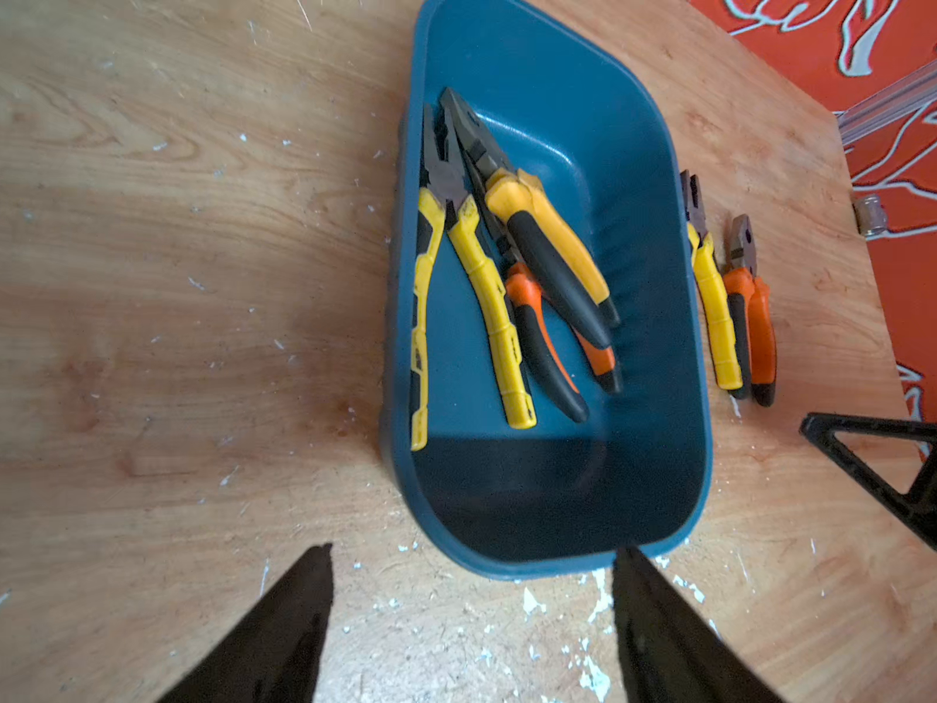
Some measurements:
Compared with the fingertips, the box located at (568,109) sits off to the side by 2.6 inches to the right.
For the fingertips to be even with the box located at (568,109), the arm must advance 8.8 inches.
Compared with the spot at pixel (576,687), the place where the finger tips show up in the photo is higher.
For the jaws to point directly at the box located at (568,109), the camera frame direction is up.
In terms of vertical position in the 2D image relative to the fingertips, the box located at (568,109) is further up.
